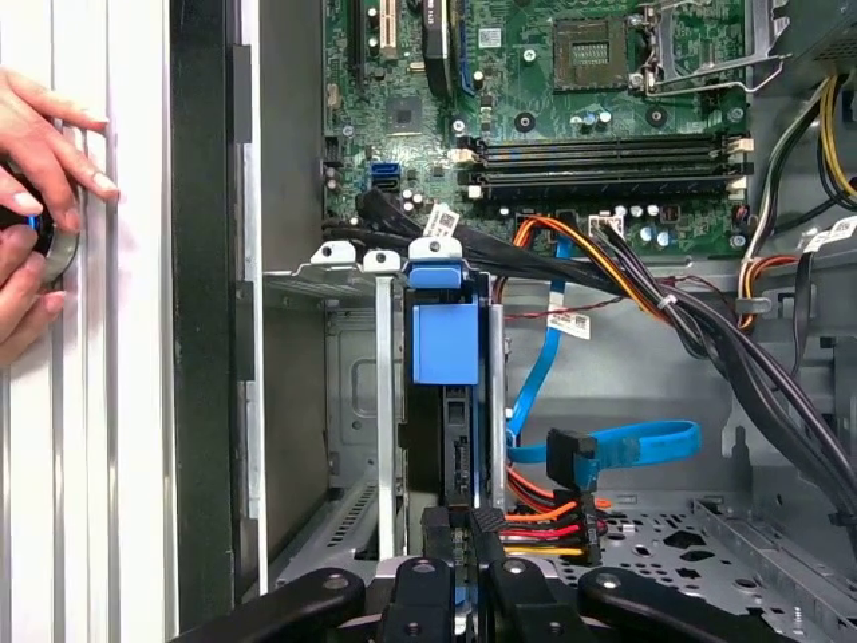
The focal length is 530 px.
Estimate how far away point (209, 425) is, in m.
0.165
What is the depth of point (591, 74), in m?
0.307
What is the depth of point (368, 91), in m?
0.320
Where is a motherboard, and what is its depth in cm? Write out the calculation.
Pixel: (501, 110)
Endpoints: (326, 128), (746, 128)
Size in the image = 746 − 326 = 420 px
Real size ≈ 24.4 cm
Depth = focal length × real size / size in the image = 530 × 24.4 / 420 = 30.8 cm
